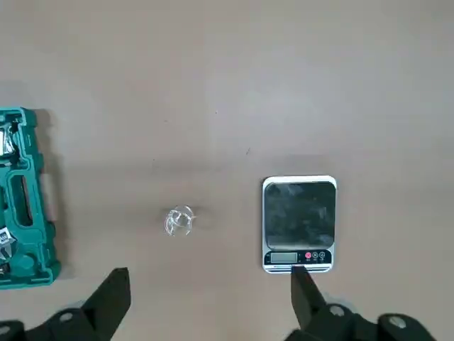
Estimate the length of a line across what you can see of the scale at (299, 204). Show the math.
Physical size ≈ 14.0 cm
Opposite edges: (263, 224), (334, 224)
Size in pixels = 334 - 263 = 71 px
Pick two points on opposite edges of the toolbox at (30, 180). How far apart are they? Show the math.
Physical size ≈ 34.6 cm
Opposite edges: (30, 110), (30, 286)
Size in pixels = 286 - 110 = 176 px
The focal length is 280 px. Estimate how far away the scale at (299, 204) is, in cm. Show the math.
Depth = focal length × physical size / size in pixels = 280 × 14.0 / 71 = 55.2 cm
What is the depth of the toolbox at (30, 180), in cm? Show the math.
Depth = focal length × physical size / size in pixels = 280 × 34.6 / 176 = 55.0 cm
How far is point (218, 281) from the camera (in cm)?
58.3
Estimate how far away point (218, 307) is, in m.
0.59
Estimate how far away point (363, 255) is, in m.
0.58
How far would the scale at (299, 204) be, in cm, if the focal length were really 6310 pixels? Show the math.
Depth = focal length × physical size / size in pixels = 6310 × 14.0 / 71 = 1244.2 cm
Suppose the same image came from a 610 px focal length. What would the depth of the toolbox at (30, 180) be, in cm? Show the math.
Depth = focal length × physical size / size in pixels = 610 × 34.6 / 176 = 119.9 cm
